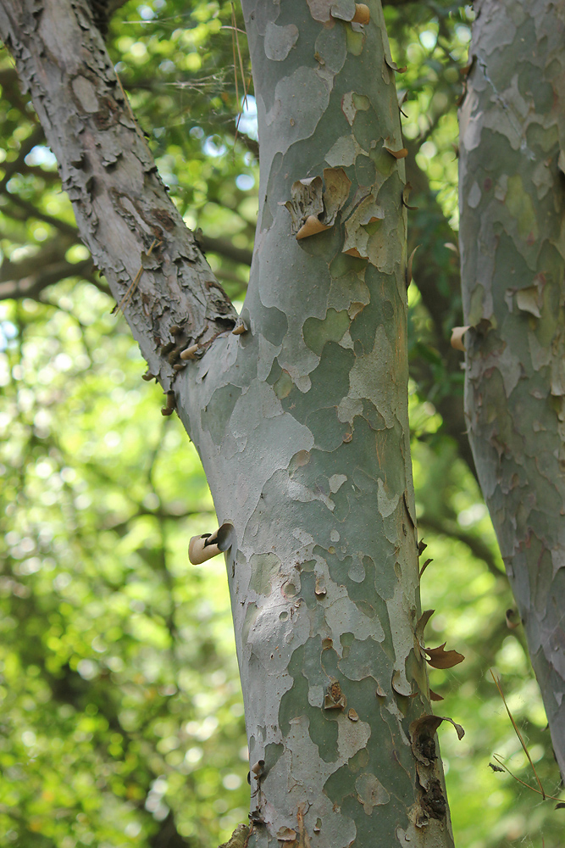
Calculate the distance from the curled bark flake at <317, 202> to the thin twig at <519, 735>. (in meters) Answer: 0.660
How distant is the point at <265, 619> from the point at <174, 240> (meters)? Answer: 0.476
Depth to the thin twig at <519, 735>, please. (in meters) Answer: 0.982
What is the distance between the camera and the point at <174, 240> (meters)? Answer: 0.986
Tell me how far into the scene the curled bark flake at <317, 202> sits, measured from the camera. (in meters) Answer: 0.800
